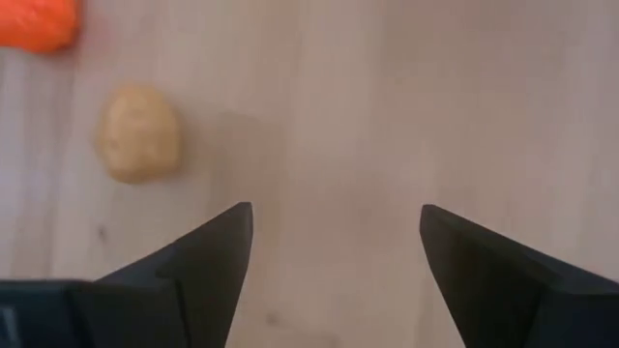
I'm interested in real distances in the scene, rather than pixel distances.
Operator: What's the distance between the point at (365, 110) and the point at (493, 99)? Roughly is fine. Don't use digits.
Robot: eight centimetres
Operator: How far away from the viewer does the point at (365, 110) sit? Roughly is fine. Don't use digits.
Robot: twenty centimetres
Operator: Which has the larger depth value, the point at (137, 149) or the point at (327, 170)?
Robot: the point at (327, 170)
